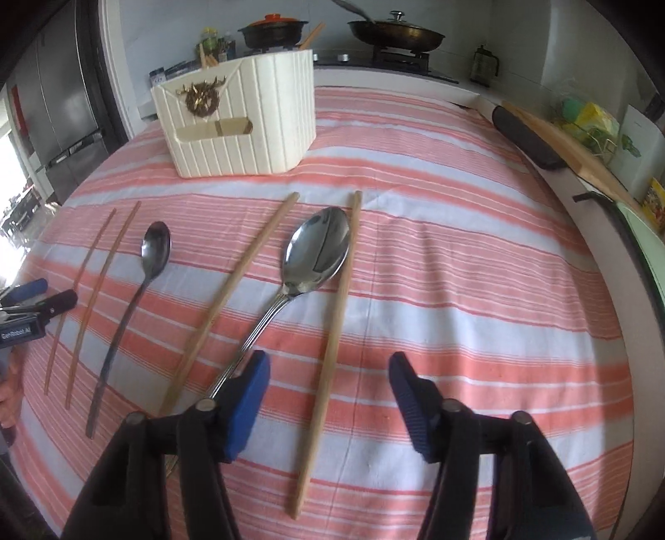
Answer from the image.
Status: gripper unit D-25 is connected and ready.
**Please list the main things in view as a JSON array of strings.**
["spoons", "chopsticks", "cream ribbed box", "striped cloth", "gripper jaws", "pot", "pan", "stove"]

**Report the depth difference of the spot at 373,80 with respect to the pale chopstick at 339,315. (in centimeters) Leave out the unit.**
31.2

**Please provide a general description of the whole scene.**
The photo shows a kitchen in which a surface covered with a red and white striped cloth holds spoons, chopsticks and a cream ribbed box. Dark gripper jaws extend into the foreground, and another gripping device is partly visible at the left edge. Cookware stands on a stove in the background.

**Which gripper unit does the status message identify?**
The status message identifies gripper unit D-25.

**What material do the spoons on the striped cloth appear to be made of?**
Shiny metal

